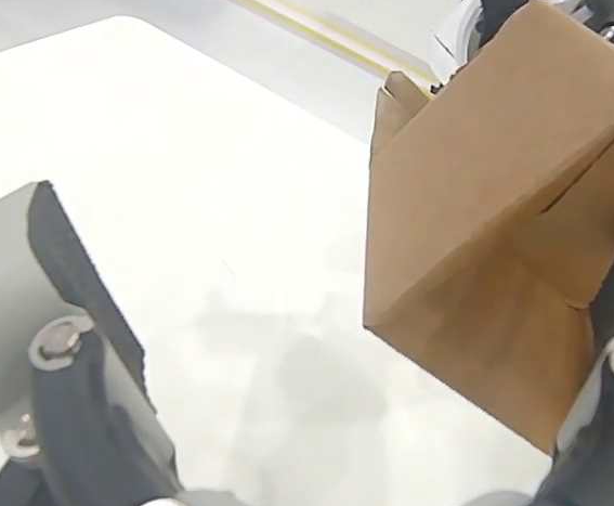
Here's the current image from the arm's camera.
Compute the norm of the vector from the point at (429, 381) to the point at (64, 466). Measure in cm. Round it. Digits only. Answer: 39
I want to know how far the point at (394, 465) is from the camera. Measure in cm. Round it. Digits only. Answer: 36
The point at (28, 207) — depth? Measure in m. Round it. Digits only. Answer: 0.09
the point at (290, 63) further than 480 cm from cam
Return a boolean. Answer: false
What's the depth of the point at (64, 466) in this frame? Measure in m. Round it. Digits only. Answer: 0.07
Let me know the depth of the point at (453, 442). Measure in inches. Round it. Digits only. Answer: 16
